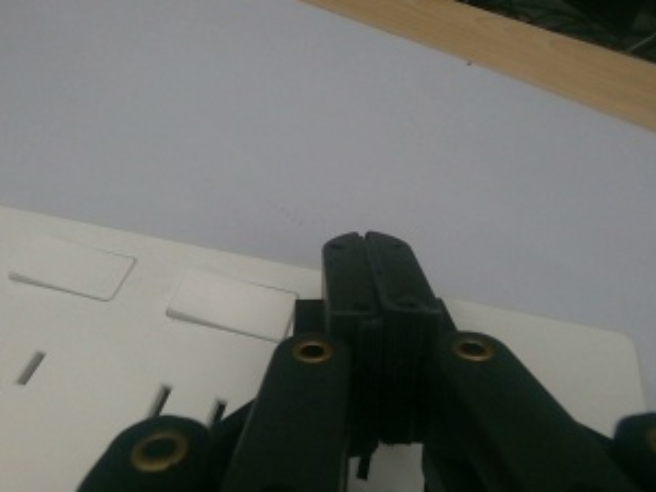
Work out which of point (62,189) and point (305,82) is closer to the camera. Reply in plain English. That would be point (62,189).
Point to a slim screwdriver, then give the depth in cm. There isn't a slim screwdriver in this view.
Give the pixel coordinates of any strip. (12,366)
